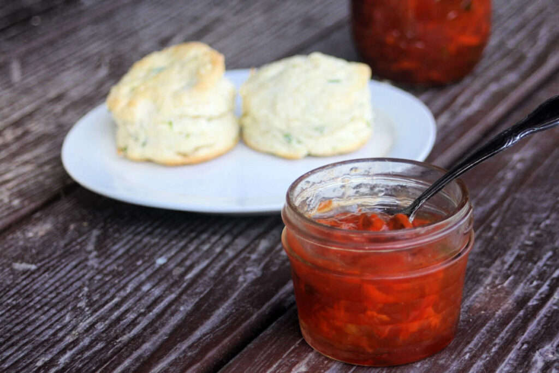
longest side of the white plate seen at 238,165 (centimetres): 18
the biscuit seen at 307,106 measured width (centimetres): 6
grip width for the jar of red jam seen at 374,262 (centimetres): 7
depth of the white plate seen at 238,165 (centimetres): 50
